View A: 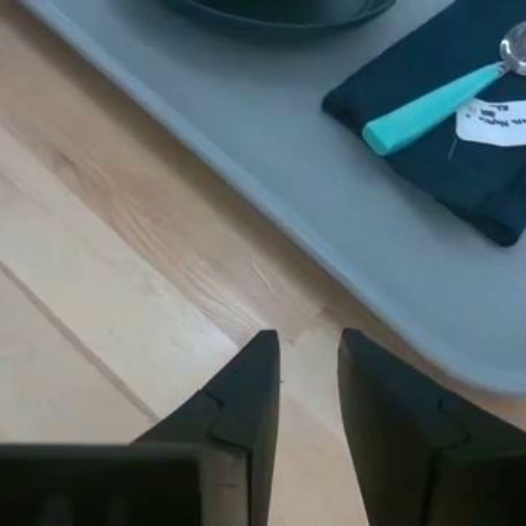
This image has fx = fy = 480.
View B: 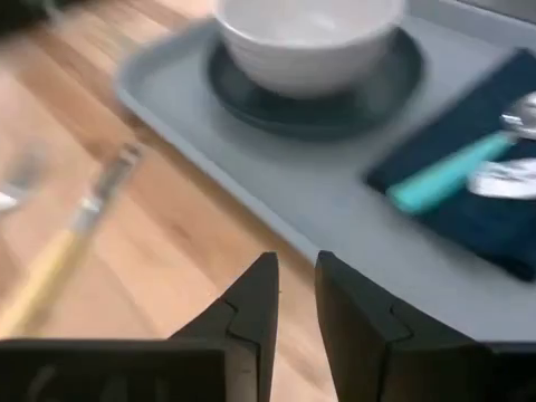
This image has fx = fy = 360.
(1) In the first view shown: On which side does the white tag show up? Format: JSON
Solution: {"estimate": "right"}
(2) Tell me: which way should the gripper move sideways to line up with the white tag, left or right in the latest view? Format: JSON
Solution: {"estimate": "right"}
